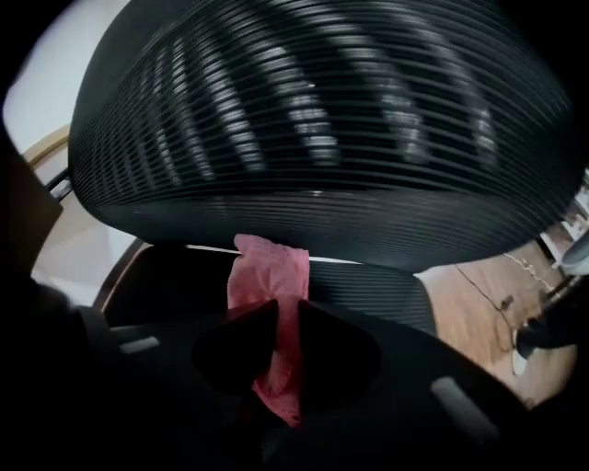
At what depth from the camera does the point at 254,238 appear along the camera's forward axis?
0.426 feet

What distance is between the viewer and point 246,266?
0.388ft

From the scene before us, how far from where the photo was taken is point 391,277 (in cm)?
13.9

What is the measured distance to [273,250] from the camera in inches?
4.96

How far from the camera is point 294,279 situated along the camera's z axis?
114mm

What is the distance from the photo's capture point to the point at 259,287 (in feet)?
0.376

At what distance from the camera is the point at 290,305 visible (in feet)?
0.334

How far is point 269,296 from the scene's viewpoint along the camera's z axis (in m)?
0.110

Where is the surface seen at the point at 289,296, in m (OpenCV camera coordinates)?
(-0.003, 0.053, 0.105)

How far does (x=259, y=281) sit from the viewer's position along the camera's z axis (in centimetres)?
11.6
